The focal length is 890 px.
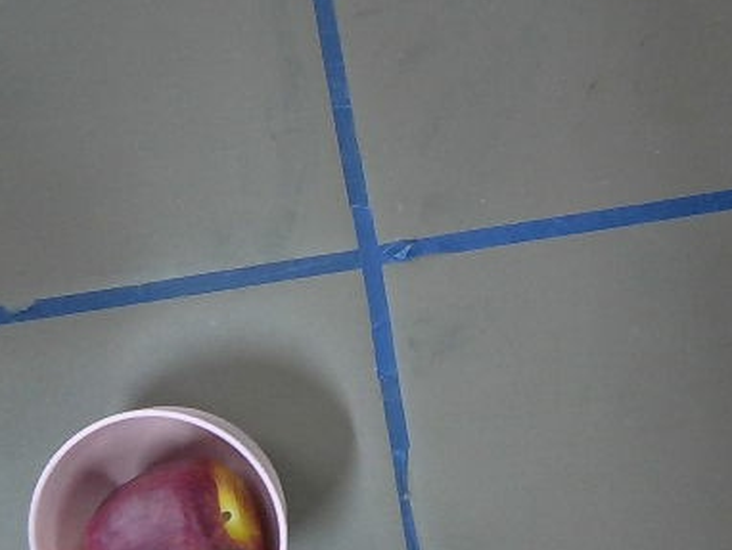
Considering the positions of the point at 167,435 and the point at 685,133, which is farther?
the point at 167,435

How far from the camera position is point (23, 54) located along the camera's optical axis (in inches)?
17.83

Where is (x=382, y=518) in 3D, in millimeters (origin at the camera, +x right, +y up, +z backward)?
(9, -125, -464)

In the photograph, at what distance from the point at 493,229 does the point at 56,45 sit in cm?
23.4

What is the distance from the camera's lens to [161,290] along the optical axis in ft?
1.514

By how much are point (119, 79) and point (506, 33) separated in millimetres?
192

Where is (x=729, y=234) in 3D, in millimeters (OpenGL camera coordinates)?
(179, 20, -424)

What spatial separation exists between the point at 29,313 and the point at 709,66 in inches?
14.24

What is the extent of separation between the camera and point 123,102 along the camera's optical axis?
0.450m

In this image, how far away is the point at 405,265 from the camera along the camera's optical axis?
445 mm

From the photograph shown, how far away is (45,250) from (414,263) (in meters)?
0.187

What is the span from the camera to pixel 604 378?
17.32 inches

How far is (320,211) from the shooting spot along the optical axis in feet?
1.464

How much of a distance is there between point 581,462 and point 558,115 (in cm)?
17.5

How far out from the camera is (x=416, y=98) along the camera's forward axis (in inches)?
17.07

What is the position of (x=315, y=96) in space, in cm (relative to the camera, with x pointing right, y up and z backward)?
(-2.5, 8.8, -43.9)

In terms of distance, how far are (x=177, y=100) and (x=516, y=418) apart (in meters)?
0.232

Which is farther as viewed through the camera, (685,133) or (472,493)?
(472,493)

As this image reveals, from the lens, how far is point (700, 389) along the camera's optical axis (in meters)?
0.435

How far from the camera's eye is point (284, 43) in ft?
1.434

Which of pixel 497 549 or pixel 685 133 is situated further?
pixel 497 549
